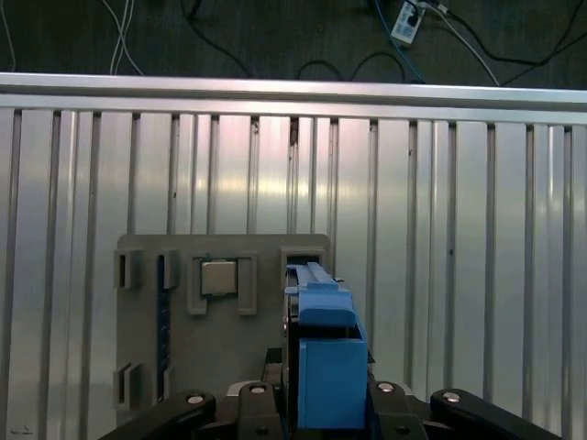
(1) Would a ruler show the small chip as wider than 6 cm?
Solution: Nope
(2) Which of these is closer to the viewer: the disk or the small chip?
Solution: The disk
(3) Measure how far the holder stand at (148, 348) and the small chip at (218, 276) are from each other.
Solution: 10.0 cm
